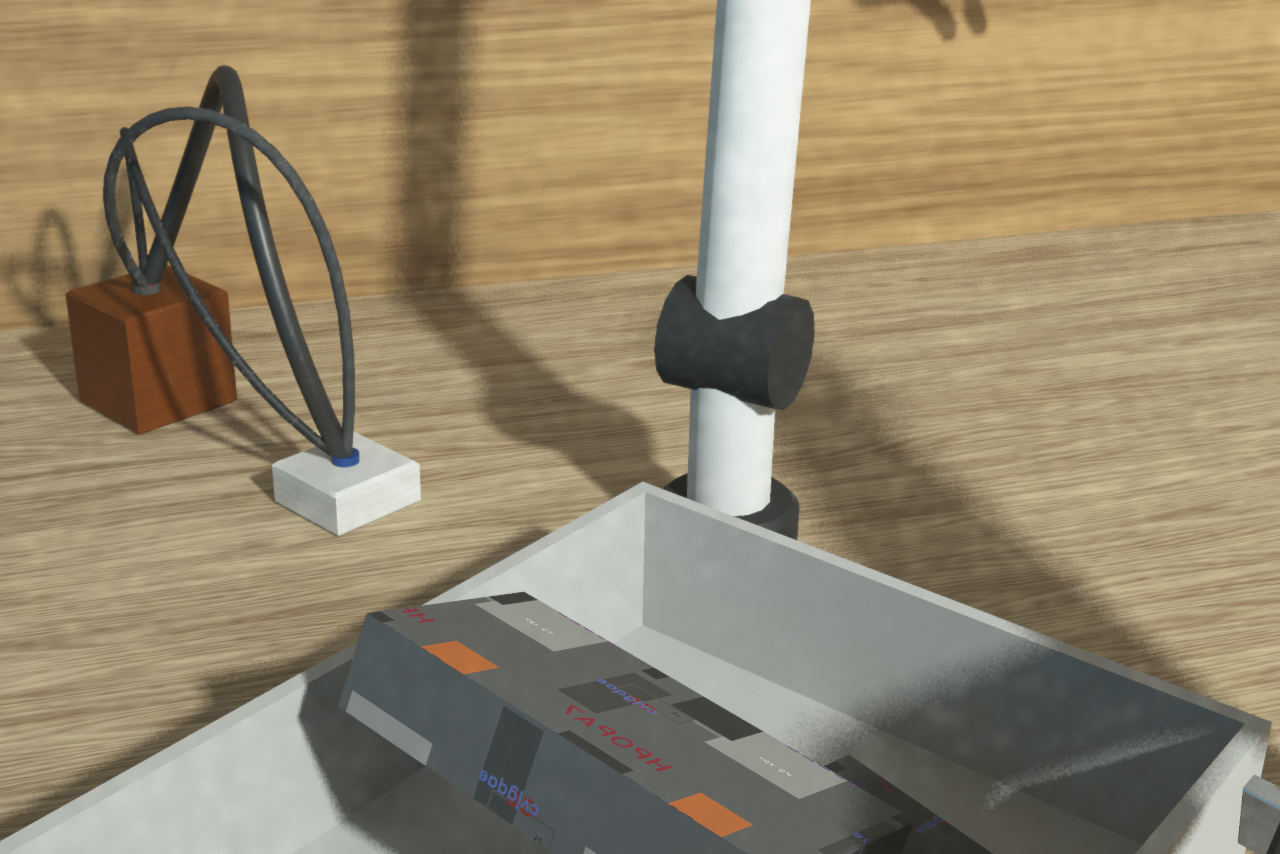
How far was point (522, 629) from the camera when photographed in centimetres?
65.3

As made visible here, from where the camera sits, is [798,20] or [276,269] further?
[276,269]

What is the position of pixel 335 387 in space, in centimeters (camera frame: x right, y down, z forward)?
(-19.0, -2.5, 109.1)

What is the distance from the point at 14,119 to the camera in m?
1.11

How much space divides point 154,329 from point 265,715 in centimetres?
41.7

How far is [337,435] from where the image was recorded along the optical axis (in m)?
0.93

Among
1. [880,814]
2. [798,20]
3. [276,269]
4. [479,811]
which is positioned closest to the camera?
[880,814]

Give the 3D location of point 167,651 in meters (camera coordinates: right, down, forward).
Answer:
(-0.221, 0.105, 0.818)

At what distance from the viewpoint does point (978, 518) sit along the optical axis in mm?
951

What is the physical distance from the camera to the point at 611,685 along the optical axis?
2.061 feet

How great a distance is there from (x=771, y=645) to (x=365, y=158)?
0.55 m

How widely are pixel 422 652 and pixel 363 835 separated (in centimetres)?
12.8

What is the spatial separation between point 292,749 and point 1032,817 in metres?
0.30

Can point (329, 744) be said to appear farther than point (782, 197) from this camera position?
No

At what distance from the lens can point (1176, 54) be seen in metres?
1.35

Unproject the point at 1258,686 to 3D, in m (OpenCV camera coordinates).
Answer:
(0.286, 0.120, 0.808)

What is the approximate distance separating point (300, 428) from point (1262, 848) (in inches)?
23.99

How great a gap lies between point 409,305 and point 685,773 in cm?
69.5

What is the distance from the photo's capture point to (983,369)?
44.67 inches

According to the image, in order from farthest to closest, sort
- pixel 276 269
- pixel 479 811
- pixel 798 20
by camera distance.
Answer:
1. pixel 276 269
2. pixel 798 20
3. pixel 479 811

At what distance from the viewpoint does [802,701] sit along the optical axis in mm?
785

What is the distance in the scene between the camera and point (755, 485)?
871 mm

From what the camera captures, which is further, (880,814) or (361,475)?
(361,475)
